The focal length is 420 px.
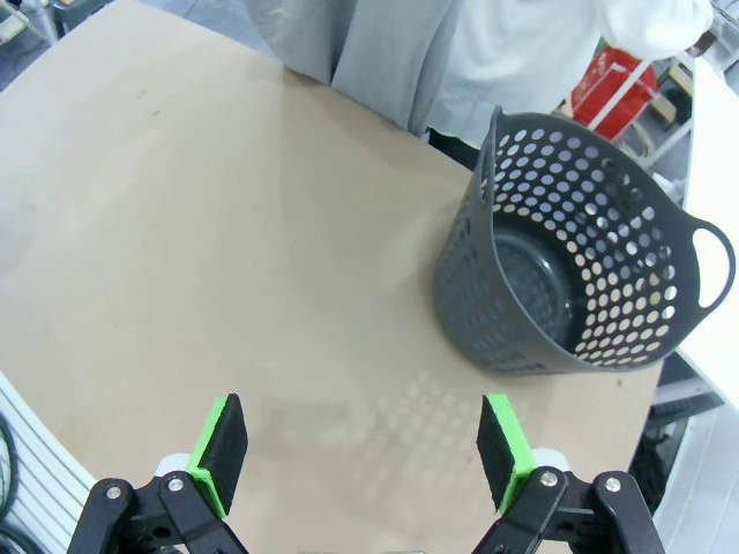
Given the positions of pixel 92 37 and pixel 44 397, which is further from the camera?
pixel 92 37

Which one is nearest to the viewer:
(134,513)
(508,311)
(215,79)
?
(134,513)

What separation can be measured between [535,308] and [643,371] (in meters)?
0.210

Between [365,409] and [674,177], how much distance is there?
256.2 centimetres

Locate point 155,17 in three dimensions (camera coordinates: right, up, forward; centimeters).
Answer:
(-39.0, 49.5, 57.4)

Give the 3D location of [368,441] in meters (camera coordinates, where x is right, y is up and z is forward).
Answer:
(-0.001, -0.159, 0.422)

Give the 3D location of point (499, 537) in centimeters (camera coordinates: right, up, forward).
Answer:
(2.7, -5.1, 7.3)

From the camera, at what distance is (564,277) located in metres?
0.512

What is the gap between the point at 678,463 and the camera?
4.226ft

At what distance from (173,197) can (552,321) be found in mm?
500

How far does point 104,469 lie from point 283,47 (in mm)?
566

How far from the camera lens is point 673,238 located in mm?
351

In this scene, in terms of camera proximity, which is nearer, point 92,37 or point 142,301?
point 142,301

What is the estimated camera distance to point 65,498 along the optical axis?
0.441 m

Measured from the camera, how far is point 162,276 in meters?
0.439

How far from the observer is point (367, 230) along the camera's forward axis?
499 mm

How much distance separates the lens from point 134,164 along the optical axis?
1.566 feet

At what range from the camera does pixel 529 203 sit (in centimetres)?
47.8

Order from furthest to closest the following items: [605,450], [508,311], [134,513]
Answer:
[605,450]
[508,311]
[134,513]

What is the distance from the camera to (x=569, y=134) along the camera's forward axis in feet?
1.199

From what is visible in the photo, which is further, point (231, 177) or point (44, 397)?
point (231, 177)

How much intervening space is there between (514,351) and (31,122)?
752 millimetres

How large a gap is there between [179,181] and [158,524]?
479 mm
